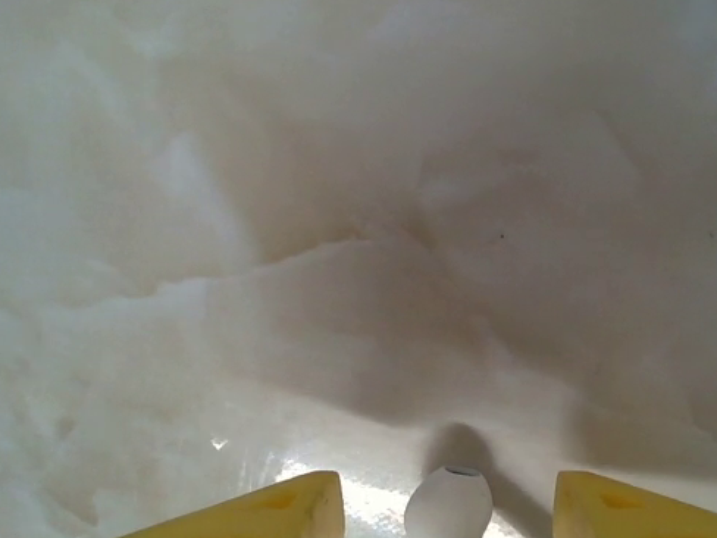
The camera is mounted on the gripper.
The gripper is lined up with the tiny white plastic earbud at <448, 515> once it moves 0.0 in left and 0.4 in down.
